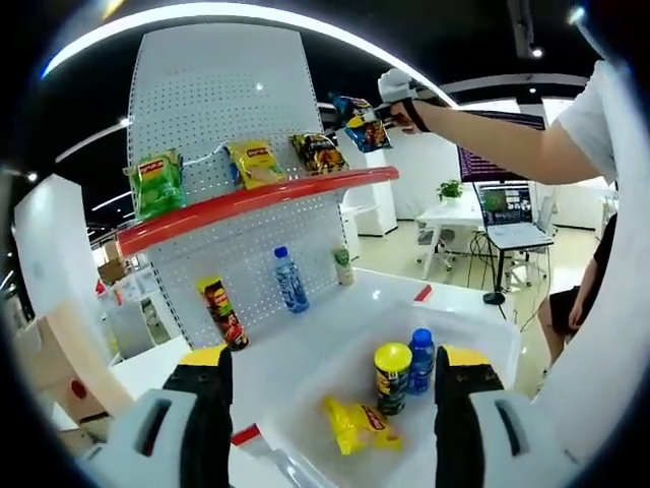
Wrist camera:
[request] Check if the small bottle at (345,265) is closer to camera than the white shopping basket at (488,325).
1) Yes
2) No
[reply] 2
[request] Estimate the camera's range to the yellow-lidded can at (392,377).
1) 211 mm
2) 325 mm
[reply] 2
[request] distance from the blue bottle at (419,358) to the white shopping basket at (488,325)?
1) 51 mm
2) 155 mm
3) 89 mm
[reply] 2
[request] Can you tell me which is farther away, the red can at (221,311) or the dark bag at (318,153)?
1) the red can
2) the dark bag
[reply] 2
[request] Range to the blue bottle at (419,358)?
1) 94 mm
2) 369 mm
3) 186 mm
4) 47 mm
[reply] 2
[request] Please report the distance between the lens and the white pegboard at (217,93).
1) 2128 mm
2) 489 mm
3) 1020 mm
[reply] 2
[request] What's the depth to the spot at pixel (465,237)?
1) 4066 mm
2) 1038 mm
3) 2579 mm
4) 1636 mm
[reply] 3
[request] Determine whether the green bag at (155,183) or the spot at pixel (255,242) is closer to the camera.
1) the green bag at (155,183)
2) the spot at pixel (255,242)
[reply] 1
